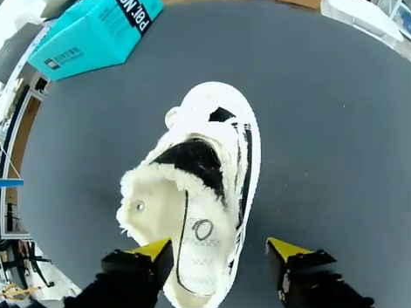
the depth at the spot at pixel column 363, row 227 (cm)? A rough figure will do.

16

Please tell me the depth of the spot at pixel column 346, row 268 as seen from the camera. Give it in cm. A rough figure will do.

15

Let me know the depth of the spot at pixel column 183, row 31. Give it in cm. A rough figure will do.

31

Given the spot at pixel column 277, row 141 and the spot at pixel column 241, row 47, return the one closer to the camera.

spot at pixel column 277, row 141

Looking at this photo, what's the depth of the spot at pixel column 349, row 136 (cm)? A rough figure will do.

19

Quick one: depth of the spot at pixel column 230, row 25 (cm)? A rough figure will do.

29

